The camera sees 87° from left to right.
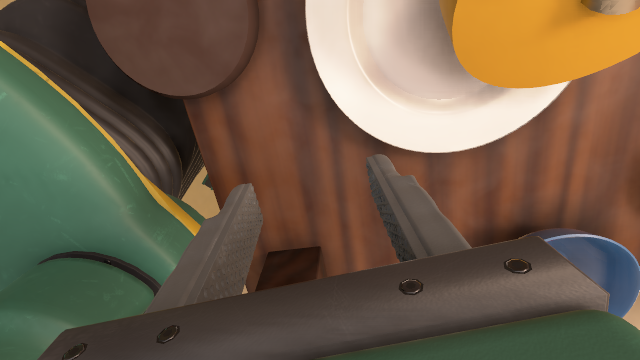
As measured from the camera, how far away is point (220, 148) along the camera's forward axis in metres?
0.38

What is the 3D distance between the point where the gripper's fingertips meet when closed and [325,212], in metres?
0.22

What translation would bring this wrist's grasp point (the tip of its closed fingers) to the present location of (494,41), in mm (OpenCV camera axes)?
(120, -97, 38)

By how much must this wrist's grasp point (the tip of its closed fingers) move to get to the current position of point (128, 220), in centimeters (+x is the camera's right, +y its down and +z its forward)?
(-13.9, 2.5, 6.6)

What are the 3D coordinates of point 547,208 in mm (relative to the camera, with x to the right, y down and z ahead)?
(259, 32, 384)

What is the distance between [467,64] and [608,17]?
81mm

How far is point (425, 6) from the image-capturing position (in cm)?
30.0

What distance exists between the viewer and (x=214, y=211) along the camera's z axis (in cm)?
132.6

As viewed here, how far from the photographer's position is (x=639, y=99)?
1.082ft

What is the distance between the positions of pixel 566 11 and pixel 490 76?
6.2 centimetres

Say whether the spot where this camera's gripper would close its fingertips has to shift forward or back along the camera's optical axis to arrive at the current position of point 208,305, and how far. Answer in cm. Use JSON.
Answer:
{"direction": "back", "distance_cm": 11.1}

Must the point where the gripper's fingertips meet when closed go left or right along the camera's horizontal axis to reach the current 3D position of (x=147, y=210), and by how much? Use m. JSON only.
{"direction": "left", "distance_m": 0.132}

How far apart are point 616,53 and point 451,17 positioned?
0.13m

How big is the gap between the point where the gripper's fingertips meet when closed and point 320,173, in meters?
0.20

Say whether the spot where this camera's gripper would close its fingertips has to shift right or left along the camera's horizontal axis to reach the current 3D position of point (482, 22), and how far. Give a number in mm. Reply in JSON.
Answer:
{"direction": "right", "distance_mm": 106}

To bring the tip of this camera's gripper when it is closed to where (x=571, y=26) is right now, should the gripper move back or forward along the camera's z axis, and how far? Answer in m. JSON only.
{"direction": "forward", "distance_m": 0.025}

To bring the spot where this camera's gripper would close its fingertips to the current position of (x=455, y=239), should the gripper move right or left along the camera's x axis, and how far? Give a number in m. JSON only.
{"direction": "right", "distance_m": 0.042}

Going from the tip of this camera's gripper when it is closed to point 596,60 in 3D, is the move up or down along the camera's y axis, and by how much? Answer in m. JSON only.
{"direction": "up", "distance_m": 0.092}

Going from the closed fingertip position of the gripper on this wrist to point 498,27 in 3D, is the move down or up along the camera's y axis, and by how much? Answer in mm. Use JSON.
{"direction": "up", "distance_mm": 102}

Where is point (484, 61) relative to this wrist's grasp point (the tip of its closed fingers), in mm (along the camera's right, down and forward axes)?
(122, -91, 56)
